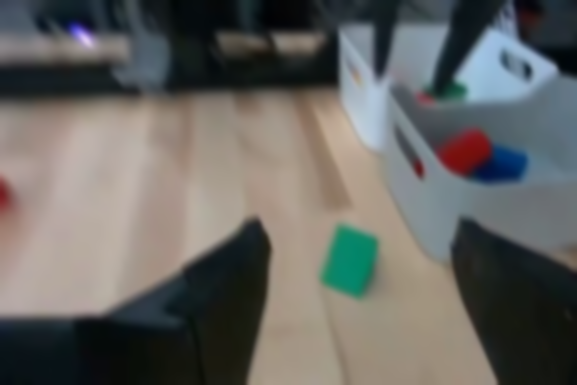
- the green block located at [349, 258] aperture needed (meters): 0.033
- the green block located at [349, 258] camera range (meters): 0.256
